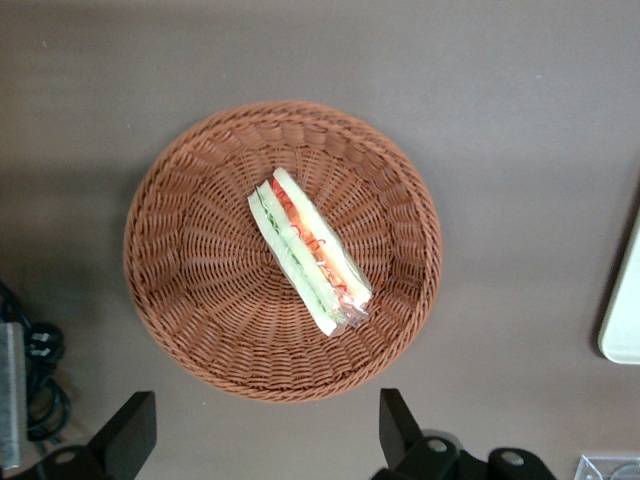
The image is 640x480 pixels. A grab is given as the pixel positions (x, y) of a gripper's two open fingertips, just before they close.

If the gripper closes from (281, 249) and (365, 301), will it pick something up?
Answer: No

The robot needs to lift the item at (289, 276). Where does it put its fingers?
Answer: [[297, 301], [350, 249]]

